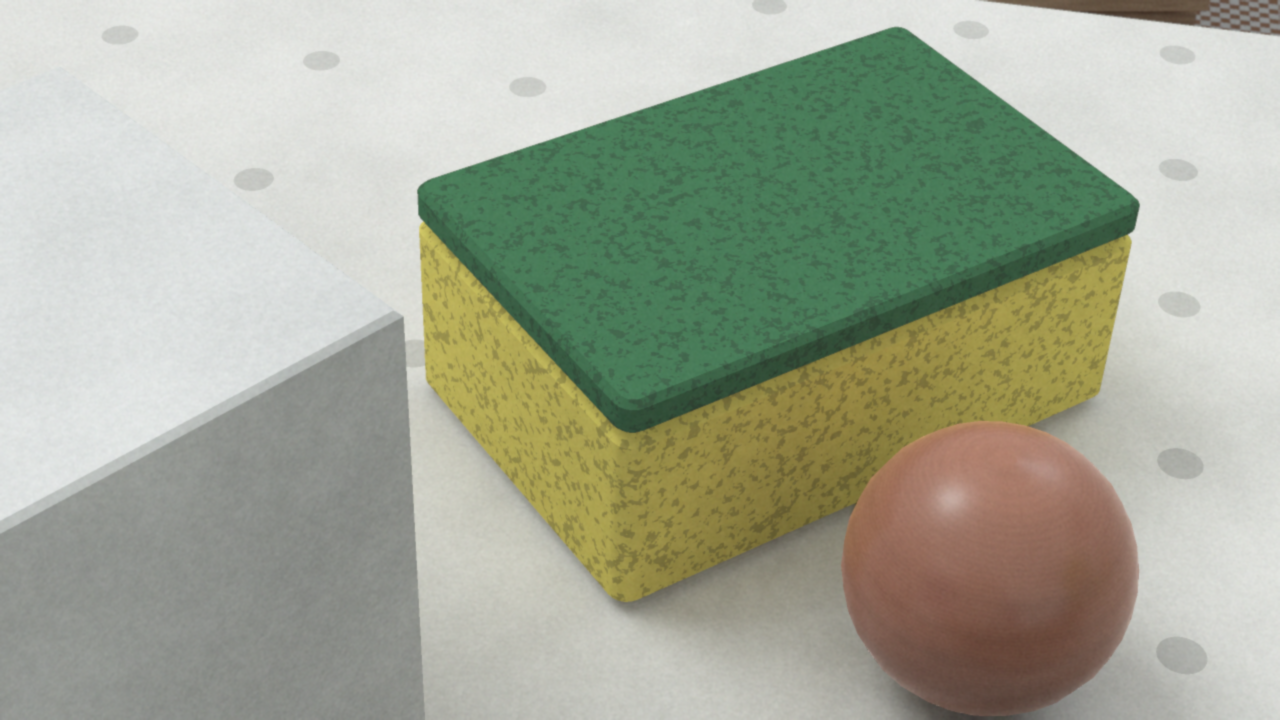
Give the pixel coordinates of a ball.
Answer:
(990, 568)

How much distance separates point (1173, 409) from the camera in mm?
351

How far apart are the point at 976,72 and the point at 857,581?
0.170m

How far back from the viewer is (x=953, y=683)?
281 millimetres

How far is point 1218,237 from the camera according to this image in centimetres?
38.8

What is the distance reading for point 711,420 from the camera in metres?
0.298

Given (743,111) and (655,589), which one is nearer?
(655,589)

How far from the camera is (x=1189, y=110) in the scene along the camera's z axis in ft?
1.377

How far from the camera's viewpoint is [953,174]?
0.331 metres

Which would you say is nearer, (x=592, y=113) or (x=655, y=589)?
(x=655, y=589)

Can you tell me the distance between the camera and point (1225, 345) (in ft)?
1.195

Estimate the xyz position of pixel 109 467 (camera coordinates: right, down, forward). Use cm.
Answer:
(-5.4, 1.1, 21.9)

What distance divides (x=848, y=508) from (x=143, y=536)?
0.134 meters

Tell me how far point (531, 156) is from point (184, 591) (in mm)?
116

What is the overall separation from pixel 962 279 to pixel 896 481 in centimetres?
4.0

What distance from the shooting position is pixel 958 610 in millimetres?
275

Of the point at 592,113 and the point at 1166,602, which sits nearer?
the point at 1166,602

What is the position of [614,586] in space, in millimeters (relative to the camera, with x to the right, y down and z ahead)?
(-4, 33, 310)
